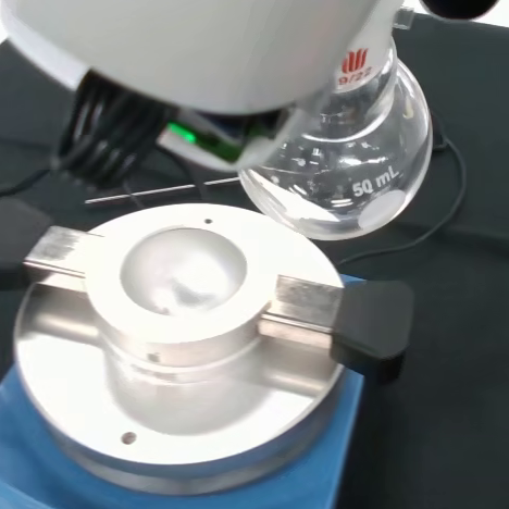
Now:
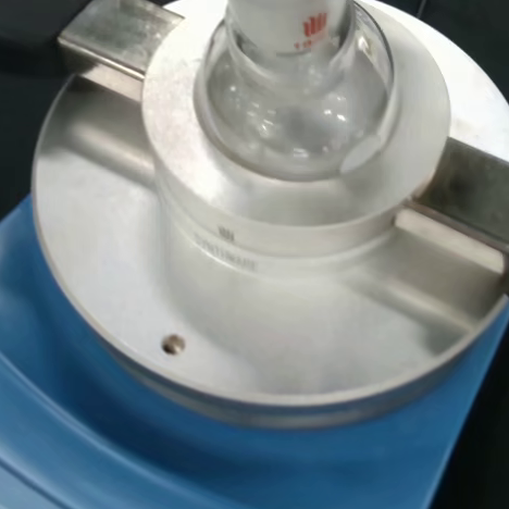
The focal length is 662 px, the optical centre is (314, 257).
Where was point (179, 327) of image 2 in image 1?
[131, 427]
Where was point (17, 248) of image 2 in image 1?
[1, 414]
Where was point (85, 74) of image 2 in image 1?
[43, 281]
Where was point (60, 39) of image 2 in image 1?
[25, 262]
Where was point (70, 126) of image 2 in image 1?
[35, 317]
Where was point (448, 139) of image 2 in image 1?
[279, 276]
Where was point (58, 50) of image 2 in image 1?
[24, 269]
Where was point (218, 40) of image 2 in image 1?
[130, 244]
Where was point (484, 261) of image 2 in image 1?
[317, 342]
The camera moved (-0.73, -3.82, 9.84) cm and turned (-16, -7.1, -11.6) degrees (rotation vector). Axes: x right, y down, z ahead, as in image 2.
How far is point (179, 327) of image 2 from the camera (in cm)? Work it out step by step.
In image 1: (131, 427)
Lens distortion: small
Corrected for the turn = (131, 427) rotated by (16, 7.1, 11.6) degrees = (210, 208)
Shift in y = 208 − 327 = -119 px
Pixels from centre = 208 − 257 = -49 px
Depth = (focal length × move down − pixels from centre × move ahead) ÷ shift = (662 × (-3.82) − (-49) × 9.84) ÷ (-119) = (-2528.84 − (-482.16)) ÷ (-119) = -2046.68 ÷ (-119) = 17.2 cm
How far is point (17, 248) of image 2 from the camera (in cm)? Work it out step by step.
In image 1: (1, 414)
Lens distortion: small
Corrected for the turn = (1, 414) rotated by (16, 7.1, 11.6) degrees = (94, 171)
Shift in x = 94 − 17 = 77 px
Pixels from centre = 94 − 314 = -220 px
Depth = (focal length × move right − pixels from centre × move ahead) ÷ shift = (662 × (-0.73) − (-220) × 9.84) ÷ 77 = (-483.26 − (-2164.8)) ÷ 77 = 1681.54 ÷ 77 = 21.8 cm
